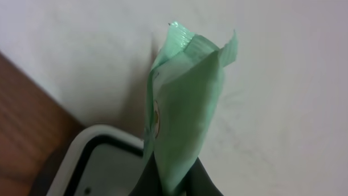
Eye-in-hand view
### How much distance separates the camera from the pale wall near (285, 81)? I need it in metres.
It's 0.153 metres away.

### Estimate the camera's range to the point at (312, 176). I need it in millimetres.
Around 204 millimetres.

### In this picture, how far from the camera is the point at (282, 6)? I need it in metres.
About 0.126 metres.

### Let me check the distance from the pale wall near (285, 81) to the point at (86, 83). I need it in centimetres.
approx 19.1 centimetres

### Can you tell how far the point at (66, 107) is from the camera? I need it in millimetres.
The point at (66, 107) sits about 219 millimetres away.

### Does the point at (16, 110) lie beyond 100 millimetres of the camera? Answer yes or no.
Yes

